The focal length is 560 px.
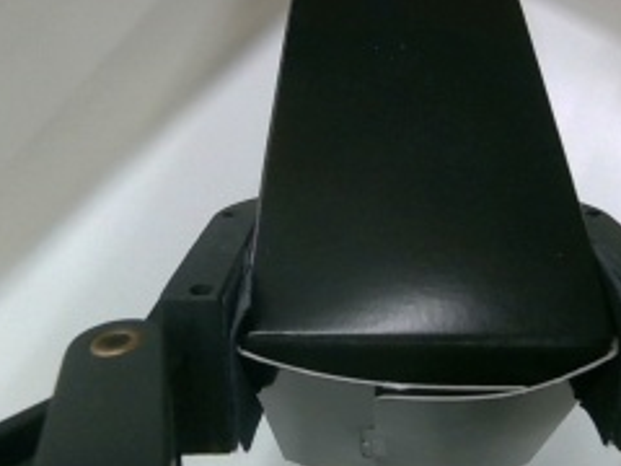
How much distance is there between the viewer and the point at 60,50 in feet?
0.509

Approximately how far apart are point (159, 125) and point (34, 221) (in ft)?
0.163

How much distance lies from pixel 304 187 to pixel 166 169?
0.379 ft

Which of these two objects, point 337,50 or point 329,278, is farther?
point 337,50

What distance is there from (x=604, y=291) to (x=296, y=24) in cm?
8.2

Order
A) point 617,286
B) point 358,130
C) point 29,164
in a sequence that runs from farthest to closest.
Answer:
point 29,164
point 358,130
point 617,286

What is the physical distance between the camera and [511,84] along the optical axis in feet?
0.329

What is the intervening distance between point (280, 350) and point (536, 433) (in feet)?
0.148

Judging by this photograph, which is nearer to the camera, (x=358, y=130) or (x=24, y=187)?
(x=358, y=130)

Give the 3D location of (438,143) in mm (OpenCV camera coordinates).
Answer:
(22, -15, 92)

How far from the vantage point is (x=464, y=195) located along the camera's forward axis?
8.6cm

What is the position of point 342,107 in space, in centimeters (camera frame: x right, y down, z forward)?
(0.6, -2.2, 9.8)

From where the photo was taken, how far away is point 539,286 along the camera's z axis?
77mm

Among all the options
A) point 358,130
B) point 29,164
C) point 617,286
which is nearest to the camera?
point 617,286

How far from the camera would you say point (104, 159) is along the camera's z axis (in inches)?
7.37

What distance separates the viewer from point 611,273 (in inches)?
3.00

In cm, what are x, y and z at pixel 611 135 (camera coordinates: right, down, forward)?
(10.4, -3.3, 18.5)

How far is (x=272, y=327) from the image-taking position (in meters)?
0.078

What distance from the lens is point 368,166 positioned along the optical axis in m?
0.090

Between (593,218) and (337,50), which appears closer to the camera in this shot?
(593,218)

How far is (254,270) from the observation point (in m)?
0.083

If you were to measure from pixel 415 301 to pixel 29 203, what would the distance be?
0.458 feet

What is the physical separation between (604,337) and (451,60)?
0.197 feet
